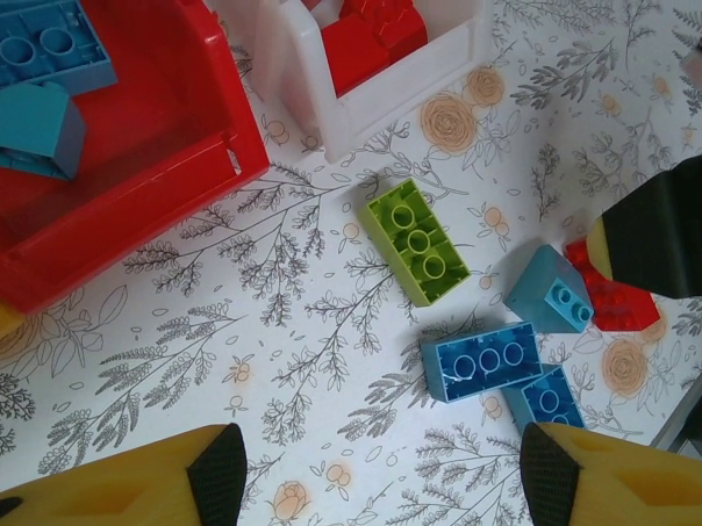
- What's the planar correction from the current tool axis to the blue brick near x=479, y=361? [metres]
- Shift 0.054m right and 0.077m down.
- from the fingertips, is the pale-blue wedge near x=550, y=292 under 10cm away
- no
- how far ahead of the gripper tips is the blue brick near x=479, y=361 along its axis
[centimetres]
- 13.4cm along the approach axis.
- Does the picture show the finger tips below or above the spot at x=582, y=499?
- The finger tips appear above the spot at x=582, y=499 in the picture.
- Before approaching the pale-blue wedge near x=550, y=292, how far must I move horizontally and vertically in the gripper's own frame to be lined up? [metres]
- You'd move 0.093m right and 0.043m down.
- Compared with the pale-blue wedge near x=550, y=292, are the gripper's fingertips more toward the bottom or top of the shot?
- The gripper's fingertips are closer to the bottom edge than the pale-blue wedge near x=550, y=292.
